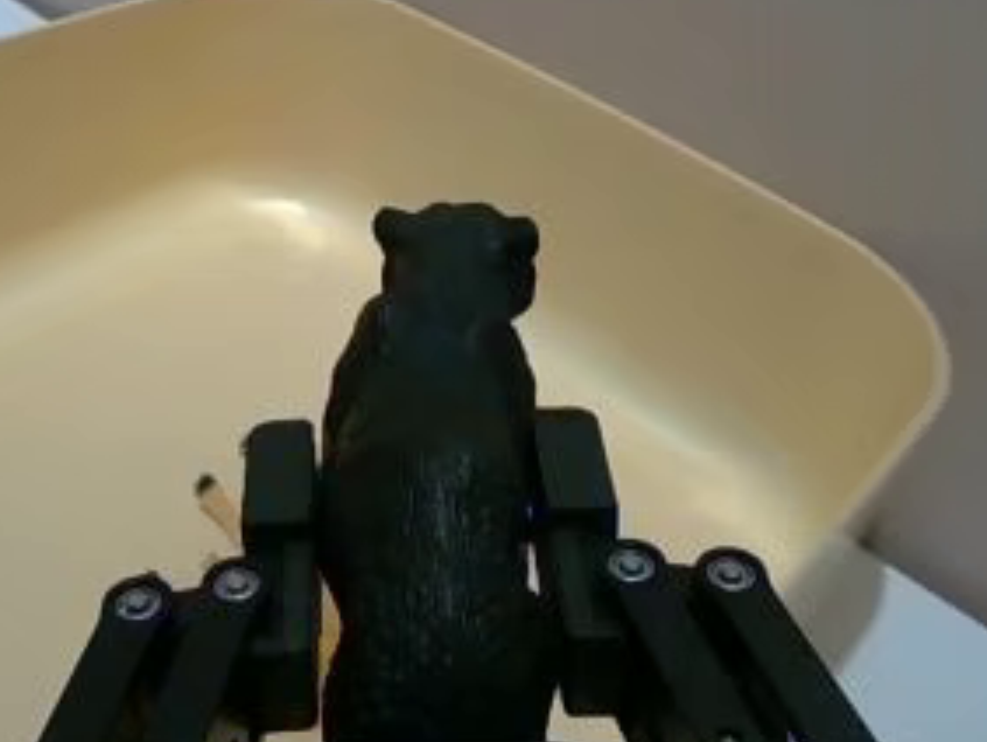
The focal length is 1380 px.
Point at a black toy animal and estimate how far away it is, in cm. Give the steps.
Position in the image: (446, 659)
Edges: (322, 479), (528, 474)
Size in pixels = √((528 − 322)² + (479 − 474)²) = 206 px
Actual size ≈ 2.3 cm
Depth = focal length × actual size / size in pixels = 1380 × 2.3 / 206 = 15.4 cm
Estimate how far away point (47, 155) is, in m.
0.399
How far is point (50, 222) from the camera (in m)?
0.409
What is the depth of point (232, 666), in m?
0.138
